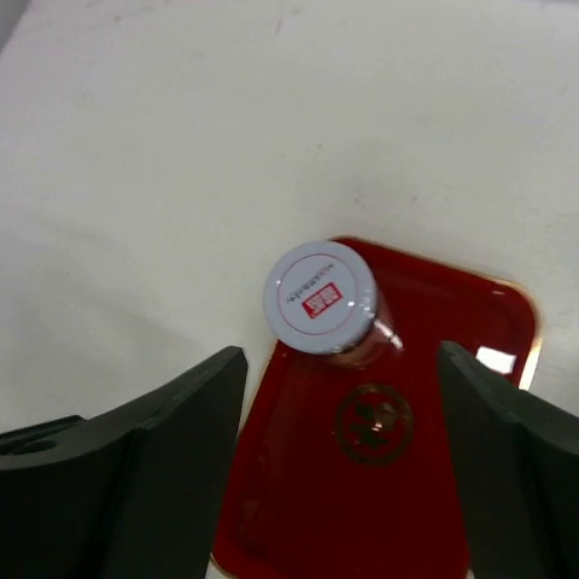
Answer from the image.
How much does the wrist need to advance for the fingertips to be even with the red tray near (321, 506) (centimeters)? Approx. 1.3 cm.
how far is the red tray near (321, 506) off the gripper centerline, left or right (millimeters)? 18 mm to the left, approximately.
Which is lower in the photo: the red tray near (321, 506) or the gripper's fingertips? The red tray near (321, 506) is lower in the photo.
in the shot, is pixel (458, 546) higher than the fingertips No.
